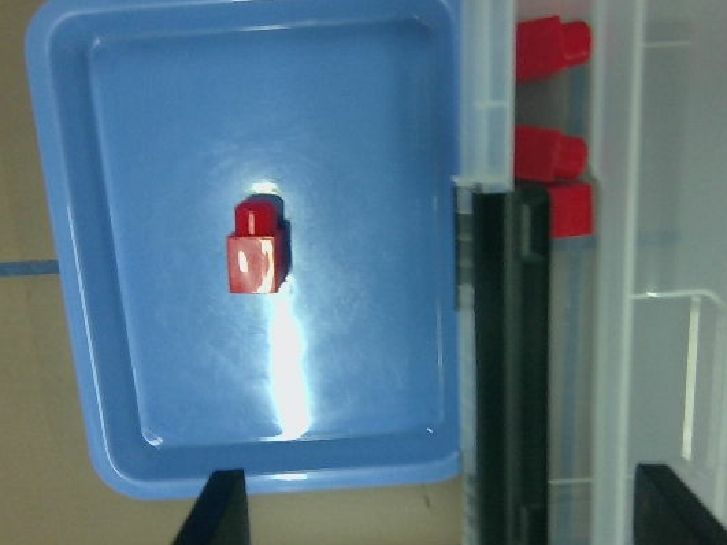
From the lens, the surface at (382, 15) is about 0.379 m away.
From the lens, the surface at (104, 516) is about 0.477 m away.
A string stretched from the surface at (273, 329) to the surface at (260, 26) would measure 0.196 m.
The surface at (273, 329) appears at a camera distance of 0.438 m.
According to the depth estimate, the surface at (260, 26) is 0.386 m from the camera.
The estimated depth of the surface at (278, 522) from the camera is 0.475 m.
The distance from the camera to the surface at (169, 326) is 0.438 m.
